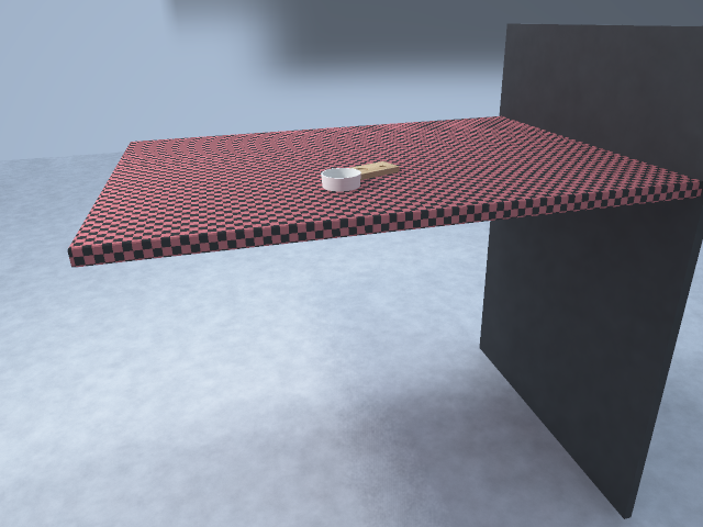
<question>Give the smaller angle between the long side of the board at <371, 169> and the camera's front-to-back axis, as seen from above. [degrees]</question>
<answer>about 56 deg</answer>
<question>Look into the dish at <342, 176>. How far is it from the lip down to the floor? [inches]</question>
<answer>about 0.7 in</answer>
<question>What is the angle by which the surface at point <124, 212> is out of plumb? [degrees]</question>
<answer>about 90 deg</answer>
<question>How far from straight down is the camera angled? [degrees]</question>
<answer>about 66 deg</answer>
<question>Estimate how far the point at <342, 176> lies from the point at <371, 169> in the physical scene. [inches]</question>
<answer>about 2.7 in</answer>
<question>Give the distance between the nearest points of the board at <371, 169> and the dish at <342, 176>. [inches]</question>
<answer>about 0.4 in</answer>
